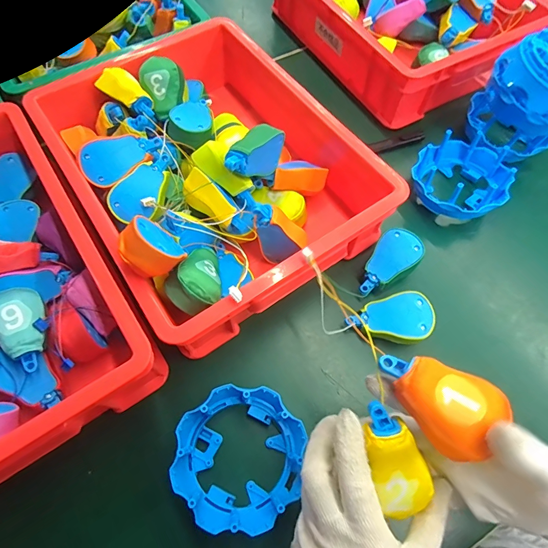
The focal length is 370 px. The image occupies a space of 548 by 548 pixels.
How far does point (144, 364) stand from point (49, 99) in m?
0.322

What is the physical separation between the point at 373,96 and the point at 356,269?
0.833 ft

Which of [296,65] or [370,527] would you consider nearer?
[370,527]

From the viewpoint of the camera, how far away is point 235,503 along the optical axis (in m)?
0.303

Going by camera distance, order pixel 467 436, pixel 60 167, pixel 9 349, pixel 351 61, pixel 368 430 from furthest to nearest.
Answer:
1. pixel 351 61
2. pixel 60 167
3. pixel 9 349
4. pixel 368 430
5. pixel 467 436

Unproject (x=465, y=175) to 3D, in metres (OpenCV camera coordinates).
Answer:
(0.238, -0.122, 0.459)

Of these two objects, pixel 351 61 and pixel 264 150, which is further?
pixel 351 61

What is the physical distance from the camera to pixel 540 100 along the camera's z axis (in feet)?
1.226

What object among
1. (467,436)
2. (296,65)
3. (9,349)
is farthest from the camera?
(296,65)

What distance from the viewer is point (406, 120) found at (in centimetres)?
50.4

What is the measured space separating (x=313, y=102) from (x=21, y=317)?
1.140 ft

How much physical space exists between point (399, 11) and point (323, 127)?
27.3 cm

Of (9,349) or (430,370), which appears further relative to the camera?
(9,349)

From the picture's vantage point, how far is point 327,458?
231 mm

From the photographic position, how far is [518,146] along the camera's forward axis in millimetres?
483

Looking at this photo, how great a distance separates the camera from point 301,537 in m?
0.233

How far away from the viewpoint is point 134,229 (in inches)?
11.15

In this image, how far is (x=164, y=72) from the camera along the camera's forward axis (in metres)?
0.403

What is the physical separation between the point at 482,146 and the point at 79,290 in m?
0.470

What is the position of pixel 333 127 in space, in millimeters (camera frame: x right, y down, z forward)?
(62, -152, 382)

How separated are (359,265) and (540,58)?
0.267 meters

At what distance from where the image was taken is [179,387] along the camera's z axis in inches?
13.72

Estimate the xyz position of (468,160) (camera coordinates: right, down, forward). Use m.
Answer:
(0.238, -0.139, 0.450)
